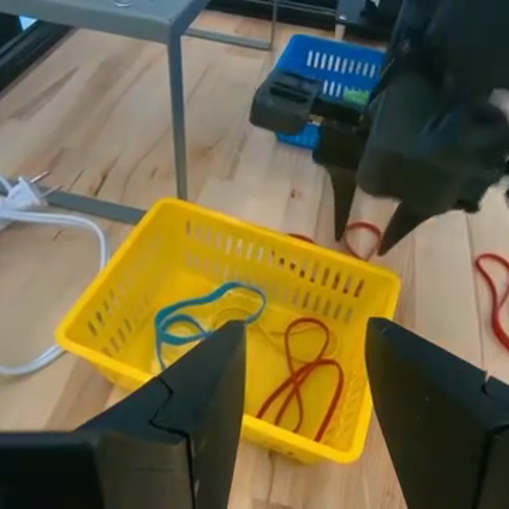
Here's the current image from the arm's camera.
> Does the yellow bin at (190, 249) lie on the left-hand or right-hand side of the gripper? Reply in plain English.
Relative to the end effector, the yellow bin at (190, 249) falls on the left.
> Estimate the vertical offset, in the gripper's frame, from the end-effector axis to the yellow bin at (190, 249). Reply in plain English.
The gripper's vertical error to the yellow bin at (190, 249), expressed in its own frame, is 0.041 m down.
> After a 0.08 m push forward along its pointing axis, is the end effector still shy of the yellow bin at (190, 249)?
yes
